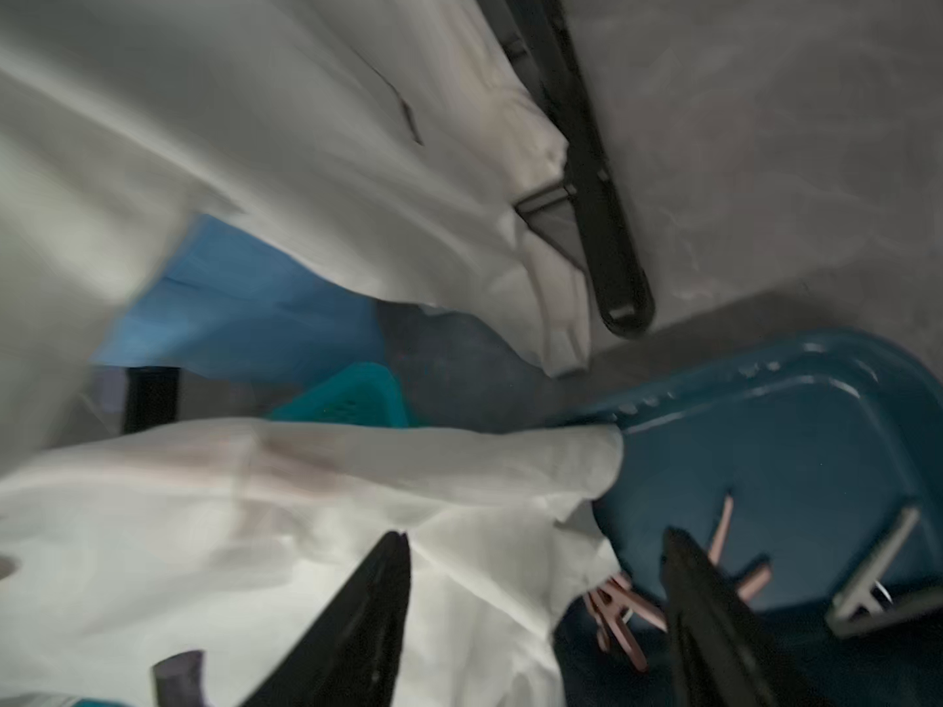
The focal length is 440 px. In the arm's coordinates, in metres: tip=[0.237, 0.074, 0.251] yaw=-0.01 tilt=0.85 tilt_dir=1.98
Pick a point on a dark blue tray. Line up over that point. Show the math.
Dark blue tray: at (819, 424)
Spot straight below the gripper: (672, 484)
Error right in the picture ≈ 0.091 m
Error up in the picture ≈ 0.036 m
Picture right, in the arm's axes = (cos(yaw), sin(yaw)) = (cos(-0.01), sin(-0.01)) = (1.000, -0.010)
Picture up, in the arm's axes = (-sin(yaw), cos(yaw)) = (0.010, 1.000)
Move = error right × picture right + error up × picture up = 0.091 × (1.000, -0.010) + 0.036 × (0.010, 1.000) = (0.091, 0.035) m
Goal = tip + move = (0.237, 0.074) + (0.091, 0.035) = (0.328, 0.109) m
Length of the move = √(0.091² + 0.035²) = 0.097 m
Lined up to begin with (within 0.02 m)? 0.097 ≥ 0.02, so no
